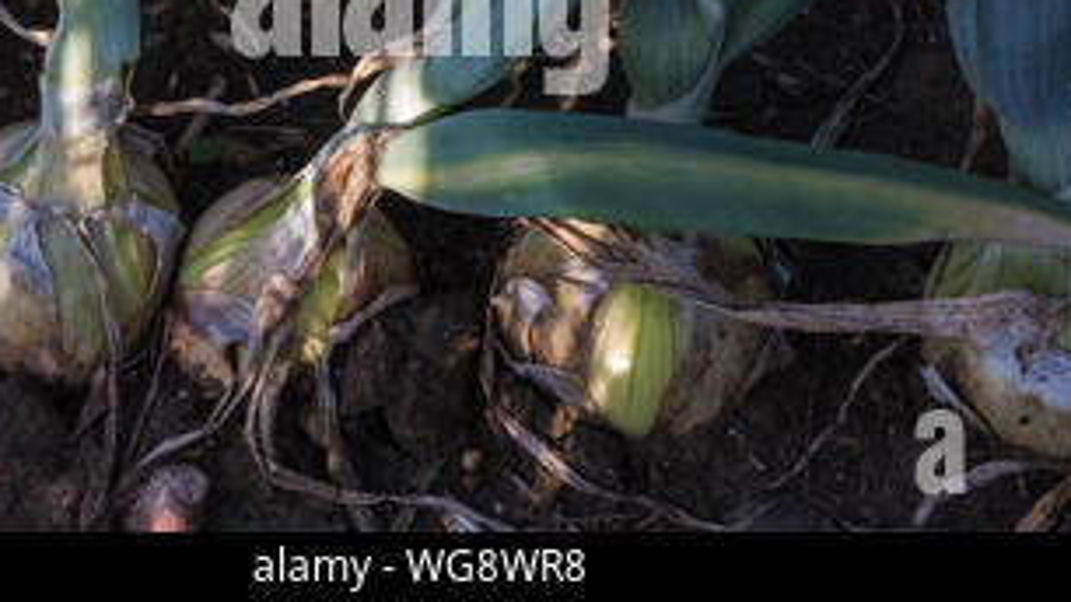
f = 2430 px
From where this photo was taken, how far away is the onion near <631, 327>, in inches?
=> 27.3
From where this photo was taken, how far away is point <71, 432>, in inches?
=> 28.5
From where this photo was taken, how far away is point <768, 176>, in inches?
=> 24.3
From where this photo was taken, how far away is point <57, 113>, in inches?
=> 28.2
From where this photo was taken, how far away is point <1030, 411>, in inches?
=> 26.9
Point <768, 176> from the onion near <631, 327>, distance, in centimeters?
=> 9.4
